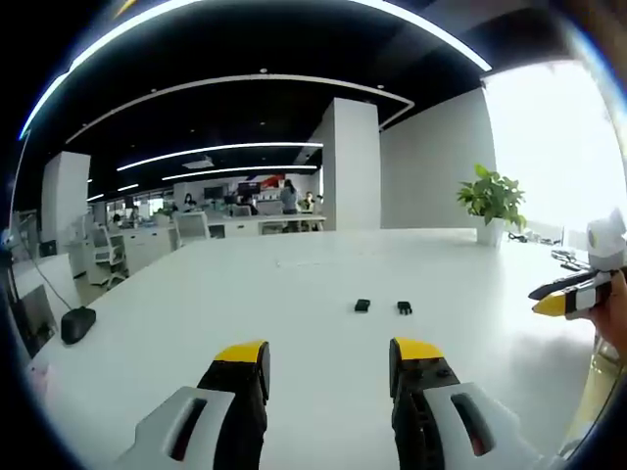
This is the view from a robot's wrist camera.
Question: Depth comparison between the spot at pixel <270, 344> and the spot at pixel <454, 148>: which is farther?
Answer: The spot at pixel <454, 148>.

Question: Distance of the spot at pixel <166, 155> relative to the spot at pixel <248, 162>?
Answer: 2.18 meters.

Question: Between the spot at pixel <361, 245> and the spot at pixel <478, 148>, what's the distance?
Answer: 2.33 meters.

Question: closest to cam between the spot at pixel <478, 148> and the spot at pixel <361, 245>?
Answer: The spot at pixel <361, 245>.

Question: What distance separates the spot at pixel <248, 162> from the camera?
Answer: 4.71 meters.

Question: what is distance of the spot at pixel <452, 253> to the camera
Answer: 0.58 meters.

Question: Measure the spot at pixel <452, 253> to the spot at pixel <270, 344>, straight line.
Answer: 0.61 meters.

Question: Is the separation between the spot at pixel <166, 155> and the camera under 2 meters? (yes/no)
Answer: No.

